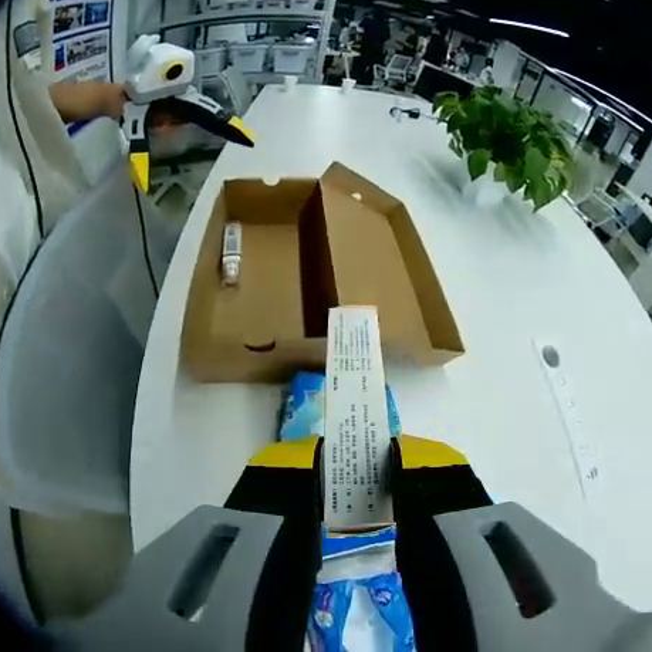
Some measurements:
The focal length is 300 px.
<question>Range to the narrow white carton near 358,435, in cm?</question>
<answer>11.5 centimeters</answer>
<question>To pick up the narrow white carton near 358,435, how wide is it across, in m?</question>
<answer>0.026 meters</answer>
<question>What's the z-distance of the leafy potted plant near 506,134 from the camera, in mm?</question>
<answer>490 millimeters</answer>
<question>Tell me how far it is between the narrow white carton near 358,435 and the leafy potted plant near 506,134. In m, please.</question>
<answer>0.633 meters</answer>
